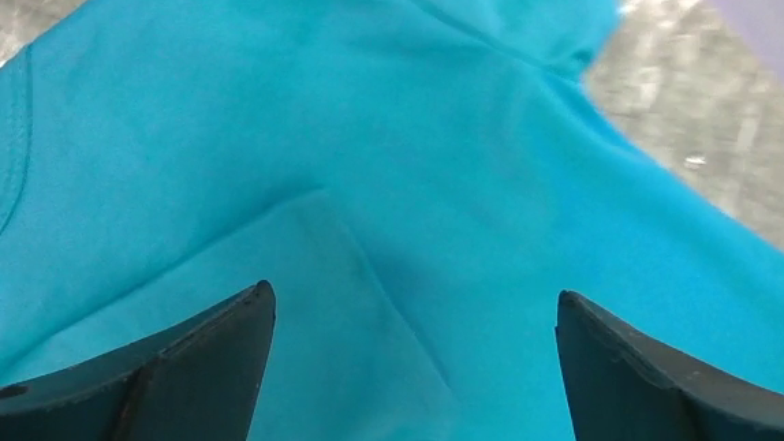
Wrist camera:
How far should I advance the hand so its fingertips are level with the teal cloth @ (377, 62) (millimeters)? The teal cloth @ (377, 62): 140 mm.
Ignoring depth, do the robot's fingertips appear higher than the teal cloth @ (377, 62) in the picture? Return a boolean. False.
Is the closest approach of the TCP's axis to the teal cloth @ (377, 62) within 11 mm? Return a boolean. False
